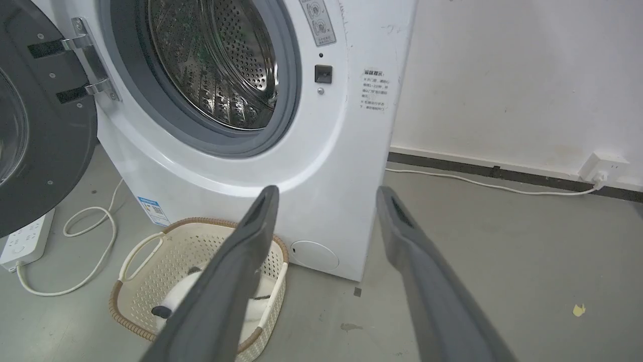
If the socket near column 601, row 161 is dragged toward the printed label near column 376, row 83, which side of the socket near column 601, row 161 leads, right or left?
left

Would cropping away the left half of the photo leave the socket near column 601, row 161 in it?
yes

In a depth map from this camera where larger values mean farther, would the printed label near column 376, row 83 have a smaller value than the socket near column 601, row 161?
yes

